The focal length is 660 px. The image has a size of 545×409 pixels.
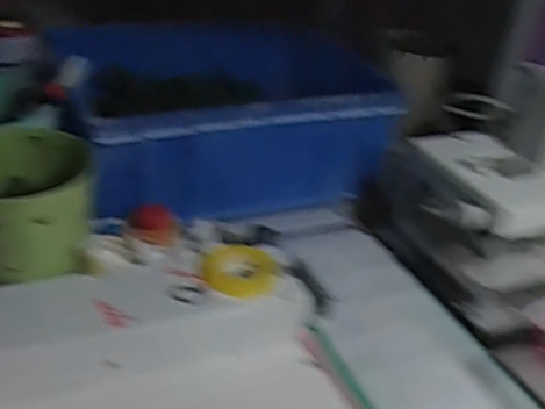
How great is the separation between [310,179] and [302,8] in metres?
0.681

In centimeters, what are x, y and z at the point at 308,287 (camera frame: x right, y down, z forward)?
(2.9, 6.6, 52.6)

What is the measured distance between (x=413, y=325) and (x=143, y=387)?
0.728 feet

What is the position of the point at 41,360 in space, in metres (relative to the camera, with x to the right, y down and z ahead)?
(-0.156, 0.106, 0.438)

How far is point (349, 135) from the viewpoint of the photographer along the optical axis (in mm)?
683

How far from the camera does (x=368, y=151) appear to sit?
704 mm

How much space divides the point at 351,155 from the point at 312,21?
72.1 cm

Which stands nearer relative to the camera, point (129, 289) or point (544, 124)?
point (129, 289)

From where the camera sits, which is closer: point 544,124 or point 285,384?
point 285,384

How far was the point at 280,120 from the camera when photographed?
2.065 feet

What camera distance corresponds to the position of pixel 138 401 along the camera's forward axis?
46.8 cm

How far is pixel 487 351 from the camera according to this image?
54.1cm

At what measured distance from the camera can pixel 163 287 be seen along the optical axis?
1.604 feet

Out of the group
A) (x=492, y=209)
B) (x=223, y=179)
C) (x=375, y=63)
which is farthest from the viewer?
(x=375, y=63)

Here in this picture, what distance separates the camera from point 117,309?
1.521 feet

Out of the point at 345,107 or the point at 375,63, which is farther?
the point at 375,63

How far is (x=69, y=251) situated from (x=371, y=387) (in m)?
0.246

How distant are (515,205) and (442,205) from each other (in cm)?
14.6

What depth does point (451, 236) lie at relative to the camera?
59.8 centimetres

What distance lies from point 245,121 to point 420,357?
0.257 m

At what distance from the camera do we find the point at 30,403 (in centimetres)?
44.4

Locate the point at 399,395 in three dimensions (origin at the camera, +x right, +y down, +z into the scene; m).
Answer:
(0.090, 0.136, 0.473)

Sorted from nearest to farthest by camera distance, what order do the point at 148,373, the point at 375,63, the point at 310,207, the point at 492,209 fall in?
the point at 148,373
the point at 492,209
the point at 310,207
the point at 375,63
